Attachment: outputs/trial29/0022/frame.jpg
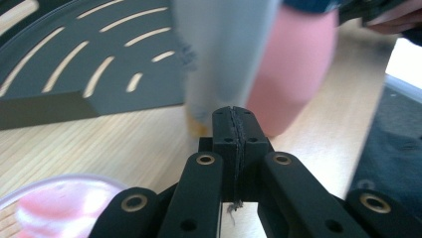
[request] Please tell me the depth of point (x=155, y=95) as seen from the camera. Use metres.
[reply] 0.214 m.
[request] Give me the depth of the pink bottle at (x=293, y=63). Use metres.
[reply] 0.119 m.
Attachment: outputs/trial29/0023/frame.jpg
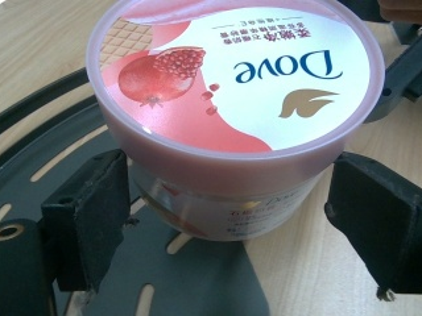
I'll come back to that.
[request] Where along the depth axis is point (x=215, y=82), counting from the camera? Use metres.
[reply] 0.076 m.
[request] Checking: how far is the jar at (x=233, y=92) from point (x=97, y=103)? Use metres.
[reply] 0.212 m.
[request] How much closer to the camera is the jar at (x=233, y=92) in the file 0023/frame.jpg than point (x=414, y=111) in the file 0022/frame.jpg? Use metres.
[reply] 0.900 m.
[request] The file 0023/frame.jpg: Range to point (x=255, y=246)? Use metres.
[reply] 0.180 m.
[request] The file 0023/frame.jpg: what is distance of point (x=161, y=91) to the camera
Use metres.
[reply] 0.074 m.
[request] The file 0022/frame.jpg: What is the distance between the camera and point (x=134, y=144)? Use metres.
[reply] 0.188 m.
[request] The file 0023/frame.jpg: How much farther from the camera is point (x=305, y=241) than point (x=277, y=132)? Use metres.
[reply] 0.113 m.
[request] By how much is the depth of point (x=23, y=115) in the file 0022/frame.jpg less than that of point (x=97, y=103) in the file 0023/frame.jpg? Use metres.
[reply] 0.078 m.
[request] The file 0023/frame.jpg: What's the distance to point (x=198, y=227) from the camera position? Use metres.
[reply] 0.099 m.
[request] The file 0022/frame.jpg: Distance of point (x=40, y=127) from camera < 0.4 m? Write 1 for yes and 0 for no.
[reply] 1
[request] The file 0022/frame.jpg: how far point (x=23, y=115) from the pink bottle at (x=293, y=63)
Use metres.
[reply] 0.209 m.
